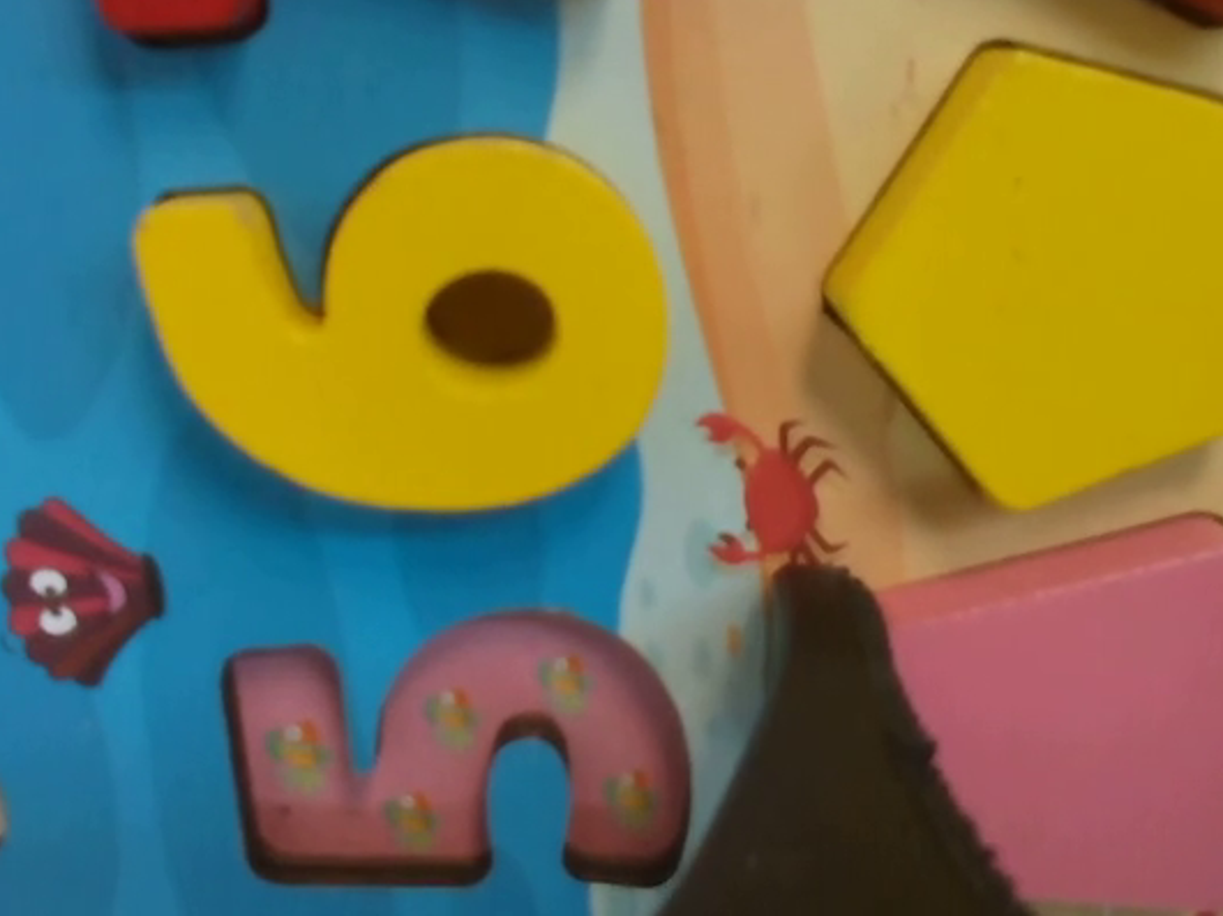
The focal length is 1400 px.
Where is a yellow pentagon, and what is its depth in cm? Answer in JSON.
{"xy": [1078, 271], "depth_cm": 10.7}
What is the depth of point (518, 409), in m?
0.11
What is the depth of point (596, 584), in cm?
11.9
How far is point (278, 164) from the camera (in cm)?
11.0
